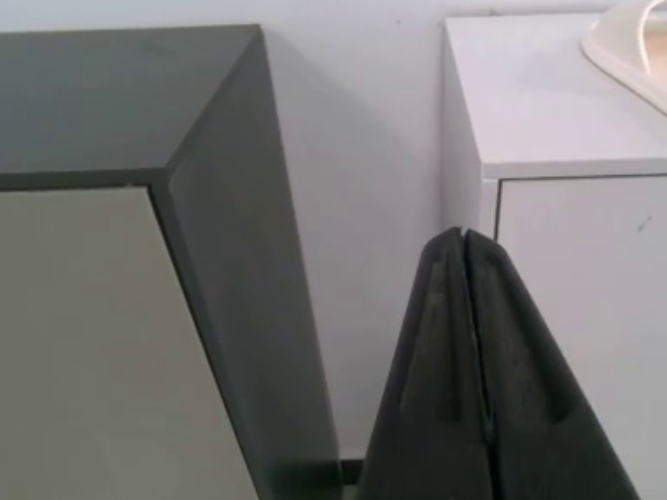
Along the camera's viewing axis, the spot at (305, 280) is 71.9 centimeters out.
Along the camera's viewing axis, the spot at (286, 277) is 63.6 centimeters out.
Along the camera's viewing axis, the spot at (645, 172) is 31.6 centimeters out.
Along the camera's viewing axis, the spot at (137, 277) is 39.0 centimeters out.
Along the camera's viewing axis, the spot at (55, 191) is 36.1 centimeters out.
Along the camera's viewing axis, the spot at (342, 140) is 62.0 centimeters out.
